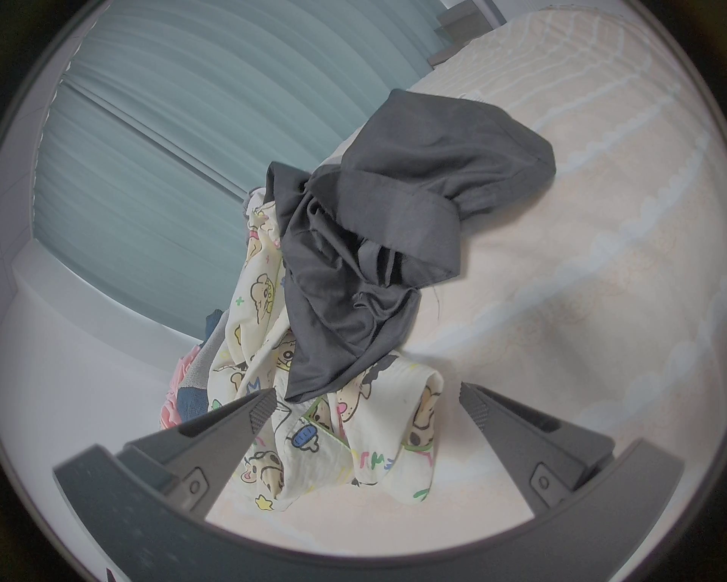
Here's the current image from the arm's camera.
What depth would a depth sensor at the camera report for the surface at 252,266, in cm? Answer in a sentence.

Seen from the camera, the surface at 252,266 lies at a depth of 15.3 cm.

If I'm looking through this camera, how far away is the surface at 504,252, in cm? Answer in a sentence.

The surface at 504,252 has a depth from the camera of 10.8 cm.

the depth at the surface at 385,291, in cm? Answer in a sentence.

The distance from the camera to the surface at 385,291 is 13.9 cm.

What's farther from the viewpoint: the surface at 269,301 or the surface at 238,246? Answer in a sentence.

Out of the surface at 269,301 and the surface at 238,246, the one further from the camera is the surface at 238,246.

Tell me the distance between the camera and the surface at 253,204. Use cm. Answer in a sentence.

Seen from the camera, the surface at 253,204 lies at a depth of 28.6 cm.

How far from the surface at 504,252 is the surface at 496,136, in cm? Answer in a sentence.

A string stretched from the surface at 496,136 to the surface at 504,252 would measure 7.4 cm.

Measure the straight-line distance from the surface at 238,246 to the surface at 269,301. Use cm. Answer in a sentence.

The surface at 269,301 lies at a distance from the surface at 238,246 of about 132.5 cm.

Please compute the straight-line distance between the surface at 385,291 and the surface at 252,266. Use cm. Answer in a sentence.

The estimated distance from the surface at 252,266 to the surface at 385,291 is 11.2 cm.

